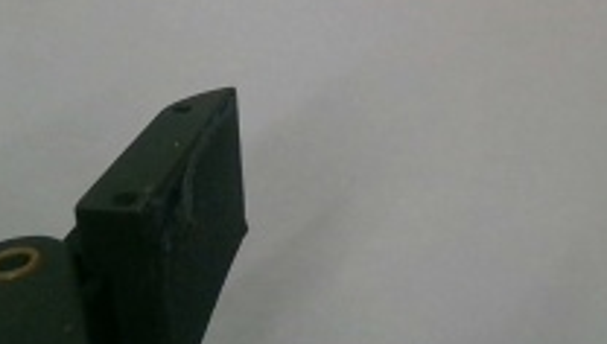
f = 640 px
In this image, the depth of the spot at (36, 266) is roughly 7.2 centimetres.
The estimated depth of the spot at (585, 220) from the camera is 18.8 centimetres.
The real-world distance between the spot at (515, 144) and the spot at (36, 266) is approximately 15.6 centimetres.
The distance separating the spot at (585, 220) and the spot at (535, 126) is roughly 3.3 centimetres.
From the lens, the spot at (503, 48) is about 21.1 centimetres away.
The estimated depth of the spot at (421, 196) from the camera is 17.8 centimetres.
